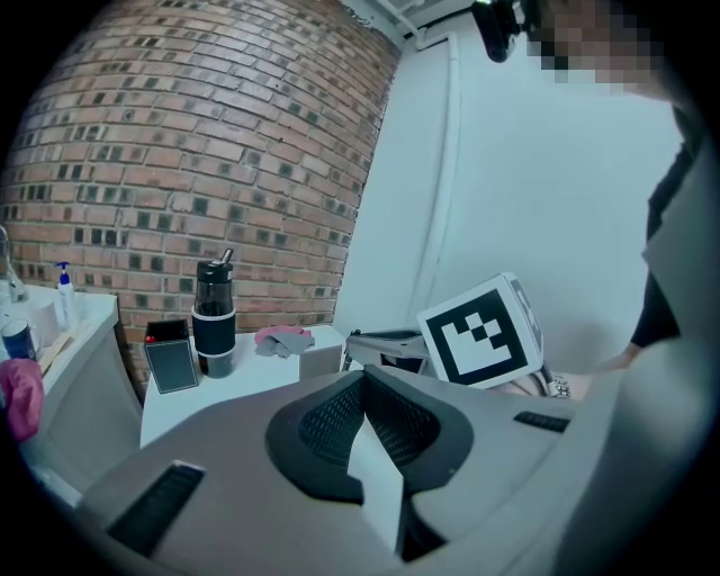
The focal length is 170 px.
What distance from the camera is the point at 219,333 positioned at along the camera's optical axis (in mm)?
271

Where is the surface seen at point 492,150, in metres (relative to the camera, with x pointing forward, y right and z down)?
(0.328, 0.368, -0.387)

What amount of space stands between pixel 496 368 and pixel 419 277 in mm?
406

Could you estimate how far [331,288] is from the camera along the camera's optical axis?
74.9cm

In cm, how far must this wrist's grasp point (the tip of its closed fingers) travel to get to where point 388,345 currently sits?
5.2

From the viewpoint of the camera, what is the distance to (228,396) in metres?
0.255

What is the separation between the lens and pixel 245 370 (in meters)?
0.337

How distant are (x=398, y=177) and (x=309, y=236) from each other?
1.325 ft

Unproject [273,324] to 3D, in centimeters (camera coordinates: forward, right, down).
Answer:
(61.6, -34.4, 14.8)

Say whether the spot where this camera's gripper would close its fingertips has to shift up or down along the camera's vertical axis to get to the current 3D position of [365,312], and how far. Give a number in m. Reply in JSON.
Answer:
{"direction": "down", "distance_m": 0.044}

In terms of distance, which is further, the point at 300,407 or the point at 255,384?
the point at 255,384

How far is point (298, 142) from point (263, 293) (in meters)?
0.554

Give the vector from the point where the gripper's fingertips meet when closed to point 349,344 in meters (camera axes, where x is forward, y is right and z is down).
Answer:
(0.095, -0.023, 0.019)

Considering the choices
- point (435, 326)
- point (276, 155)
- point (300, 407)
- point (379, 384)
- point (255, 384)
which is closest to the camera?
point (300, 407)

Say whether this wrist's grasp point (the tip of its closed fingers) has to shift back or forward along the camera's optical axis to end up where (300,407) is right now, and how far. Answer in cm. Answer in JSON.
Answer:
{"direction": "back", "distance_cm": 4.7}

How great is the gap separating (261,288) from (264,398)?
1.900 ft

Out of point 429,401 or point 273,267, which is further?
point 273,267

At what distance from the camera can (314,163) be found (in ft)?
1.746

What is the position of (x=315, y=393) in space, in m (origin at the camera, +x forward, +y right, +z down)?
(0.075, -0.023, 0.053)

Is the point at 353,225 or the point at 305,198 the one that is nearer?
the point at 305,198

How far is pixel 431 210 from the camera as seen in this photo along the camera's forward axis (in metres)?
0.459

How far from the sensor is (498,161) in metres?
0.321

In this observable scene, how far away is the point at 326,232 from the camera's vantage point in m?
0.658

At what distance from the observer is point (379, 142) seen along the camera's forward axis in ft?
2.120

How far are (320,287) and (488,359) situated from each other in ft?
2.219

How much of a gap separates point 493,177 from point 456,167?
121mm

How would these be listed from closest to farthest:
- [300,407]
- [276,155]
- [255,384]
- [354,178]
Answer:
[300,407] < [255,384] < [276,155] < [354,178]
